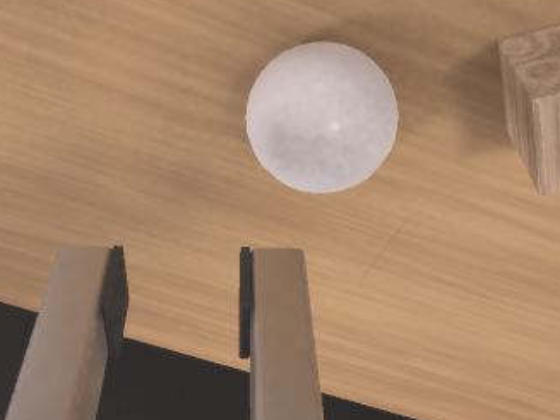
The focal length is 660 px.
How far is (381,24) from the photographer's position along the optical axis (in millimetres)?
191

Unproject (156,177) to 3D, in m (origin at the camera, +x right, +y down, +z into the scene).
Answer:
(-0.043, -0.011, 0.228)

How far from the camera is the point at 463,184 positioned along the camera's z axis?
9.04 inches

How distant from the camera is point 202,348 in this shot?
0.949ft

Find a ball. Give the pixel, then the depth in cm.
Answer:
[322,117], 16.6 cm

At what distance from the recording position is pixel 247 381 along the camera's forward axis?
2.344 ft

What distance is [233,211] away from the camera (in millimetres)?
238

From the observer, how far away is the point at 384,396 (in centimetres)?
31.0

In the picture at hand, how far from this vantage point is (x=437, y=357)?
29.1 cm

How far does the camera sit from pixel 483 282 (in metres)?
0.261
